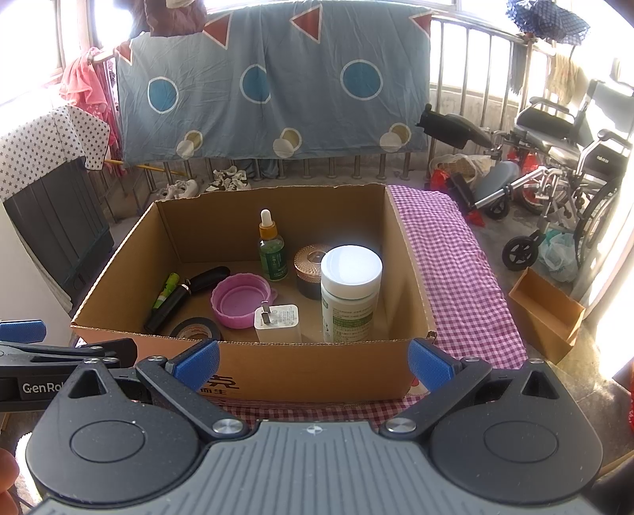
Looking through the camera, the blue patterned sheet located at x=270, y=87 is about 1240mm away.
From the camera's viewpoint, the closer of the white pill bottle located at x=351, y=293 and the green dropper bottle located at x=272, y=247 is the white pill bottle.
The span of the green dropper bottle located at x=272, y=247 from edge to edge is 29mm.
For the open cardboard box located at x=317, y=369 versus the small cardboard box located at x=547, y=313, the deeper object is the small cardboard box.
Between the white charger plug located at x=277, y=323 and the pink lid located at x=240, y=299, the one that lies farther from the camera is the pink lid.
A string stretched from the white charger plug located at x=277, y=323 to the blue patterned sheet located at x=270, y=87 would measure 1368mm.
